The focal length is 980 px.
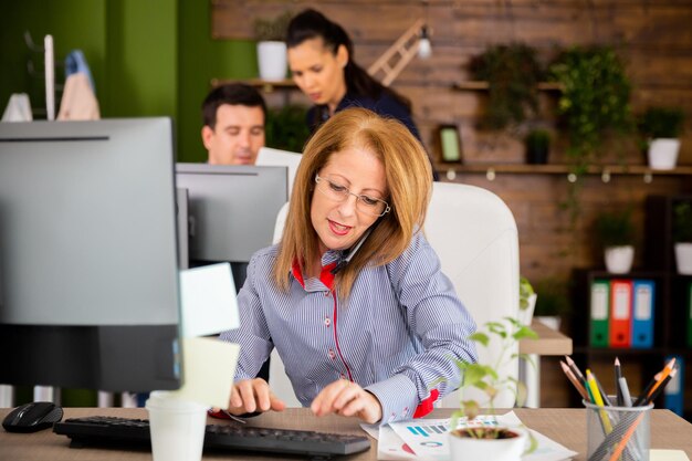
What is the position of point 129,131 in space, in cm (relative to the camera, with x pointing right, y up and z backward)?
(-23, 10, -104)

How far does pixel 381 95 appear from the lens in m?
3.29

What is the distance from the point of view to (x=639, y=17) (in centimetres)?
491

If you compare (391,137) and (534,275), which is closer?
(391,137)

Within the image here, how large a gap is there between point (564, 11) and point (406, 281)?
3.53m

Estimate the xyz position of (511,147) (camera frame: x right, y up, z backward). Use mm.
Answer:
(831, 417, -4934)

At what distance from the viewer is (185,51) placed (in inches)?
190

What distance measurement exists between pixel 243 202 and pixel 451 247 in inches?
20.1

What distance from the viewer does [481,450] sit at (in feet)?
3.49

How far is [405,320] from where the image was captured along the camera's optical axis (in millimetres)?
1752

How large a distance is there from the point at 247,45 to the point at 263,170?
2773mm

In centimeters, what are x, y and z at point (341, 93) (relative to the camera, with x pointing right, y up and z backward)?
(-2, 49, -351)

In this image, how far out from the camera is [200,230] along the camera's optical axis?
2221 mm

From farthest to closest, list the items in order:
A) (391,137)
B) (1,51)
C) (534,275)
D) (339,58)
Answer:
1. (534,275)
2. (1,51)
3. (339,58)
4. (391,137)

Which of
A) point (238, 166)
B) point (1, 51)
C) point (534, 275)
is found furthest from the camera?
point (534, 275)

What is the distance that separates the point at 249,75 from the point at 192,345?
3.92 meters

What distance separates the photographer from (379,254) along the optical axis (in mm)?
1735

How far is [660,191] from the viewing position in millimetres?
4984

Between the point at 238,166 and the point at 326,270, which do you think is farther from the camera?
the point at 238,166

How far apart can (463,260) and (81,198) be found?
1.02 metres

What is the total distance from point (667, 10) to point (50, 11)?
2.97m

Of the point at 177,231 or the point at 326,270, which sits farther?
the point at 326,270

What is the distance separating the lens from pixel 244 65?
484 cm
